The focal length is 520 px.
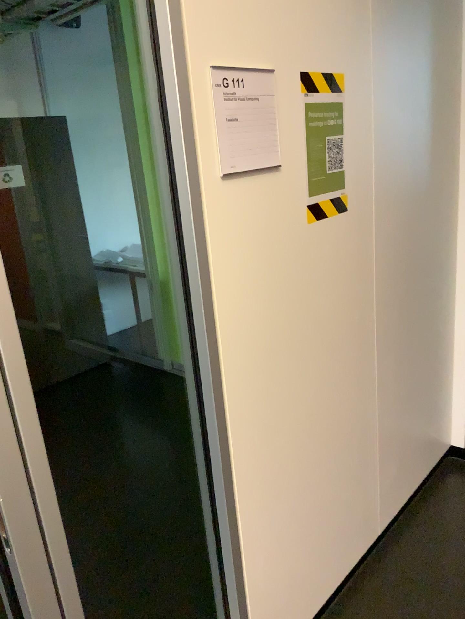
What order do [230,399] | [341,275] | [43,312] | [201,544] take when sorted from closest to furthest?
[230,399], [341,275], [201,544], [43,312]

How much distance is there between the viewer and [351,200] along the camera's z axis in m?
1.56

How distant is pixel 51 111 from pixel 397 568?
400cm

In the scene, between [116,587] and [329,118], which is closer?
[329,118]

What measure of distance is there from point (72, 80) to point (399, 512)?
159 inches

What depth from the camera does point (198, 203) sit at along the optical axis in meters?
1.07

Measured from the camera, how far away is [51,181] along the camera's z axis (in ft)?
11.9

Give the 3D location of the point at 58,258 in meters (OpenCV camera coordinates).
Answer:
(-1.26, -0.32, 3.76)

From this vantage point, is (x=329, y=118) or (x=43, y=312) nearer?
(x=329, y=118)

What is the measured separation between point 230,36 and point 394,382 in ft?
4.53

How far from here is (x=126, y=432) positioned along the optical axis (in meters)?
3.04

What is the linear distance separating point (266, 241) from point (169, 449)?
6.16 feet

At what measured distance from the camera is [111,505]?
2416 mm

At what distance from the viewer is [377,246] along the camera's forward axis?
1722mm

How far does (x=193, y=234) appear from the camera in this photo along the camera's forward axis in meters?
1.09

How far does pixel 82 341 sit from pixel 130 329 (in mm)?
501

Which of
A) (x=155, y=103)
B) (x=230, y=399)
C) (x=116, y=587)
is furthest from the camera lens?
(x=116, y=587)

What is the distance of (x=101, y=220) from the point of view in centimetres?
467

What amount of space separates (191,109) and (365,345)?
104cm

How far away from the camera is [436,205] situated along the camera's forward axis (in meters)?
2.03

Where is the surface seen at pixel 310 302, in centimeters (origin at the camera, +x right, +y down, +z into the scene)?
(22, 0, 145)

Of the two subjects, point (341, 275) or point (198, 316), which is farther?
point (341, 275)

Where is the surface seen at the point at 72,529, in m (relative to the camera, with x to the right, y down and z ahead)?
(-0.69, 0.99, 2.25)
